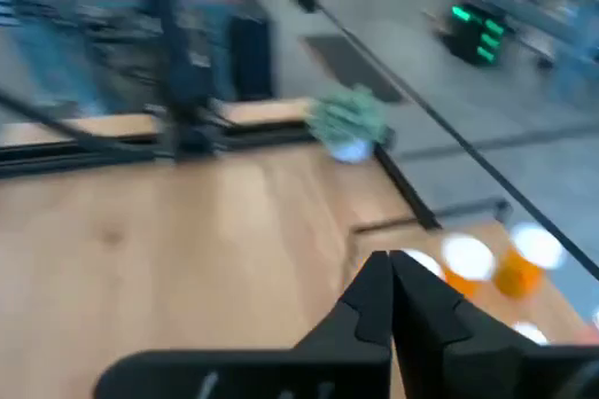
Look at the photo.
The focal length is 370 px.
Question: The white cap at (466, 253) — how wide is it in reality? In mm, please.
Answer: 47

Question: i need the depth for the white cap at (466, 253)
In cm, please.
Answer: 34.0

